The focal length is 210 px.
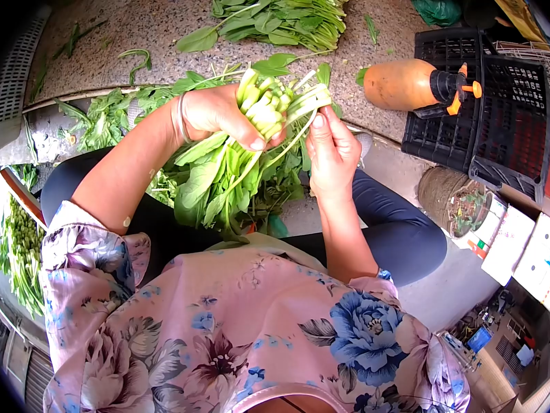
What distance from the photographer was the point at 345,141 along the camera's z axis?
0.728 ft

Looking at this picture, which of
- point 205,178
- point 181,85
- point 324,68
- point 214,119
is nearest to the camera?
point 214,119

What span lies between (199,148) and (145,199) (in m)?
0.176

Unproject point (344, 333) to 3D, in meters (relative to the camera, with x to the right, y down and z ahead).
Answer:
(0.061, 0.114, 0.159)

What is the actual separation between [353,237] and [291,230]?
0.587m

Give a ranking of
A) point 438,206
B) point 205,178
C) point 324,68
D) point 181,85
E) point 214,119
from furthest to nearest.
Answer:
point 438,206, point 324,68, point 181,85, point 205,178, point 214,119

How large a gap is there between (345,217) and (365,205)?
261mm

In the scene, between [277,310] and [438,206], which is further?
[438,206]

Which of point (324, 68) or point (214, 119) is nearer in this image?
point (214, 119)

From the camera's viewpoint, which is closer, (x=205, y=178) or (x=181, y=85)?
(x=205, y=178)

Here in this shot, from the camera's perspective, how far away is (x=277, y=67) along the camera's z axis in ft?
1.404

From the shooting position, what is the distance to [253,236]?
1.202 ft

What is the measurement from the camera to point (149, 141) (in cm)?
17.6

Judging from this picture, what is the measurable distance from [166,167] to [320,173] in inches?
14.49

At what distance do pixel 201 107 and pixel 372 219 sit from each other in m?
0.437

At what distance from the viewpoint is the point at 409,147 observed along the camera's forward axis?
0.558 meters

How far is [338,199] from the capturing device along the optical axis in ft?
0.801

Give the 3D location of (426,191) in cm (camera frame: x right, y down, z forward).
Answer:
(66.6, -7.3, 76.1)

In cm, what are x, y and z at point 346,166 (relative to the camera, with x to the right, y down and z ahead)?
(8.0, -4.6, 22.6)

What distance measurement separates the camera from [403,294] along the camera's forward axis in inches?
54.66

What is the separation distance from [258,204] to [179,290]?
1.191 feet

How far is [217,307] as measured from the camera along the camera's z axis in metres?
0.161

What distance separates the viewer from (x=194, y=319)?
0.139 meters
